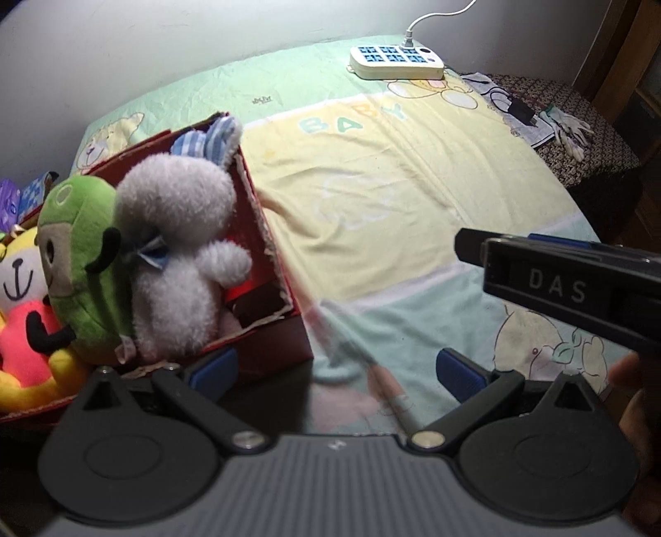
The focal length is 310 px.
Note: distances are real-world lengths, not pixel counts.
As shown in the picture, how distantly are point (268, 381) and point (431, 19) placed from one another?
83.4 centimetres

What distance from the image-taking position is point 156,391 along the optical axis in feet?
0.259

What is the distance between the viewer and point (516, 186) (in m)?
0.364

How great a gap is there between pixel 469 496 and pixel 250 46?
71.1cm

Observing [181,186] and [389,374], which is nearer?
[181,186]

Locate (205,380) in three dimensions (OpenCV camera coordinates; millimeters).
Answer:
(-49, 38, 100)

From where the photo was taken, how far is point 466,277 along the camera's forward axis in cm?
30.2

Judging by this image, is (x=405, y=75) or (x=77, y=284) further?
(x=405, y=75)

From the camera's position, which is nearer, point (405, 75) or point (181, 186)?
point (181, 186)

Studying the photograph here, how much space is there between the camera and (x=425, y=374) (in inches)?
10.30

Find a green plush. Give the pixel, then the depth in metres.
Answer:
(81, 248), 0.134 metres

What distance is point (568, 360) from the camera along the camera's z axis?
0.857ft

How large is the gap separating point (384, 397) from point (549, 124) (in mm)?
838

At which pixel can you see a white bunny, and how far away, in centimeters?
(178,248), 14.5 centimeters

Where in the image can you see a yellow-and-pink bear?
(21, 314)

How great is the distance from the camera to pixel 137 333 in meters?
0.152

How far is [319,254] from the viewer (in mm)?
310

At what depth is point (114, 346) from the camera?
0.152m

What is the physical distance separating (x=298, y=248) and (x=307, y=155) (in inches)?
5.43

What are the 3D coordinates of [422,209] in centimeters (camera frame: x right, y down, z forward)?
(9.4, -7.5, 33.7)
